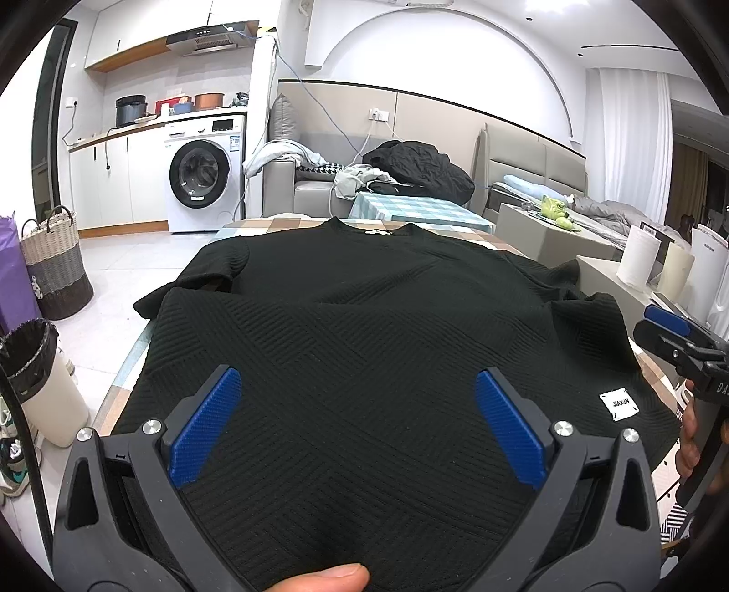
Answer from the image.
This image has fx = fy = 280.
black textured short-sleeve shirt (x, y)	(x=365, y=328)
